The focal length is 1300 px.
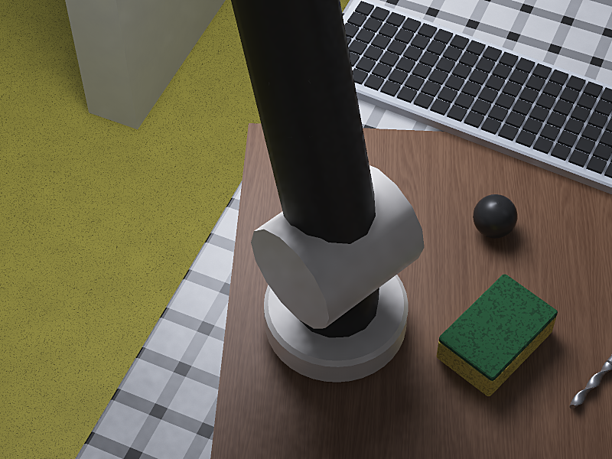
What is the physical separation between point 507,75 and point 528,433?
1.355 feet

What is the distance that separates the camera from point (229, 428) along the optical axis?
1146mm

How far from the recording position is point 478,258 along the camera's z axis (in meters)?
1.25

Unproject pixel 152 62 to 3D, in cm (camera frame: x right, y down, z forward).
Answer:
(-28.6, -31.1, 241.5)

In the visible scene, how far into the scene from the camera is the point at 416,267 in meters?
1.25

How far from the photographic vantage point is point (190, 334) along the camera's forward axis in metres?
1.20

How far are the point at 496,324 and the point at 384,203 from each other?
175 millimetres

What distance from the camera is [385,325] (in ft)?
3.83

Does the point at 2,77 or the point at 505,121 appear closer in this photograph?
the point at 505,121

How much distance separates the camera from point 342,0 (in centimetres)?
266.3

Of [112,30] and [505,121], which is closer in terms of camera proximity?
[505,121]

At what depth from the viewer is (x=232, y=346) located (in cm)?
119.5

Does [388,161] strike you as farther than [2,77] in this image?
No

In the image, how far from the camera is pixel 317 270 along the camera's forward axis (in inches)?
41.16

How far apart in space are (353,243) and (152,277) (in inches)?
48.80

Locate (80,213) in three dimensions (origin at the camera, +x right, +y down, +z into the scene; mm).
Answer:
(-407, -28, 2342)

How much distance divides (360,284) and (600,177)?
0.35 meters
